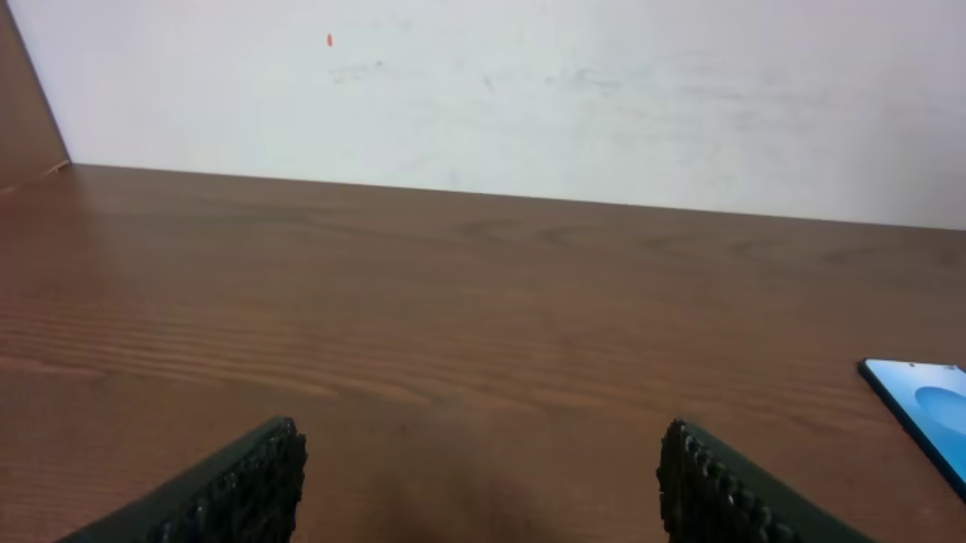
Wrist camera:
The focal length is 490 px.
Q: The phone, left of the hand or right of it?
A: right
